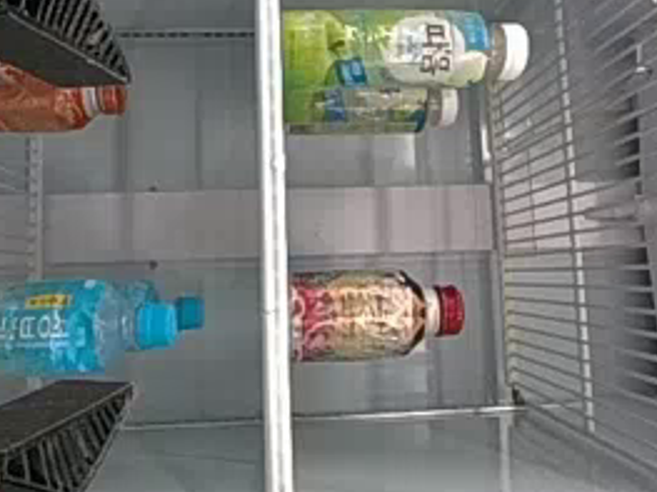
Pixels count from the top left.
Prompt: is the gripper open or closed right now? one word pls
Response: Open

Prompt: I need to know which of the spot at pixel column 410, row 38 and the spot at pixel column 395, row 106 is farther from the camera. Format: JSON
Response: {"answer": "spot at pixel column 395, row 106"}

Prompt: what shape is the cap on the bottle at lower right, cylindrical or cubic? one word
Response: Cylindrical

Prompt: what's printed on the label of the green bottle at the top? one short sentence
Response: It has dark Asian characters on a pale rounded patch.

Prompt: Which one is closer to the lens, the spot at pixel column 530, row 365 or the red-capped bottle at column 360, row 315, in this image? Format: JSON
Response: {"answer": "red-capped bottle at column 360, row 315"}

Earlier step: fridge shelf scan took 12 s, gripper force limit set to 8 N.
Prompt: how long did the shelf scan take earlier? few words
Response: It took 12 s

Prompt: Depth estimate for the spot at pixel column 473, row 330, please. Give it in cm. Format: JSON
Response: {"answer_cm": 68.8}

